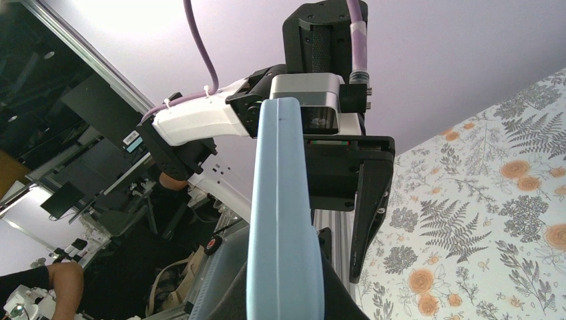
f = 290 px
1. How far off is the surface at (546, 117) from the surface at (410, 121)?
26.8 centimetres
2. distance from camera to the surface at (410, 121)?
73.7 centimetres
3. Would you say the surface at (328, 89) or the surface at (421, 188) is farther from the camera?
the surface at (421, 188)
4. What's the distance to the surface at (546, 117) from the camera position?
51.8 centimetres
